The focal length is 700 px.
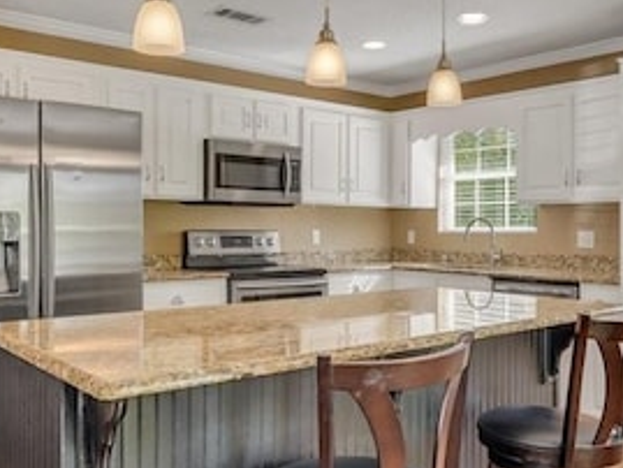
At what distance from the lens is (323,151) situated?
5535 millimetres

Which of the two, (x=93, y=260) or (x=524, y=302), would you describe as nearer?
(x=524, y=302)

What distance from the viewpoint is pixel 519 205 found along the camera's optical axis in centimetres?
517

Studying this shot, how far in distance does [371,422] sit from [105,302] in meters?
2.54

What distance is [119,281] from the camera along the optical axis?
3.67 metres

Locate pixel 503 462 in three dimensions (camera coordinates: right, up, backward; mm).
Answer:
(589, -696, -2122)

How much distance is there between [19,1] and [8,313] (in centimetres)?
182

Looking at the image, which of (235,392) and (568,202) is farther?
(568,202)

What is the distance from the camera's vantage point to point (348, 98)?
609 cm

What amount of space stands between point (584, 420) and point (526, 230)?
3.18 m

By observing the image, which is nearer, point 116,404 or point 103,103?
point 116,404

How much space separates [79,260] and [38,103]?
0.79 m

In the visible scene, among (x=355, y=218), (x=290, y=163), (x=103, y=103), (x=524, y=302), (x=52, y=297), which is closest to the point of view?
(x=524, y=302)

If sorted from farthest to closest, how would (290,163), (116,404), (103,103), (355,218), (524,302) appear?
1. (355,218)
2. (290,163)
3. (103,103)
4. (524,302)
5. (116,404)

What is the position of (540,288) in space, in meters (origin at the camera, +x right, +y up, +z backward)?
(1.44, -0.34, -4.34)

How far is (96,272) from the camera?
141 inches

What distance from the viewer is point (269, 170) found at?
5.11m

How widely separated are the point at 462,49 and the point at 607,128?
1.23m

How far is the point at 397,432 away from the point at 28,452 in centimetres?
94

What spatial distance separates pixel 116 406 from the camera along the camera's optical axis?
1464 millimetres

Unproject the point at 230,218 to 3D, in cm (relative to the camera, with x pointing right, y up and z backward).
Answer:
(-60, 11, -528)

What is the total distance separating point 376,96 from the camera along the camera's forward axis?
628cm

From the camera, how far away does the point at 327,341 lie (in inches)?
70.2
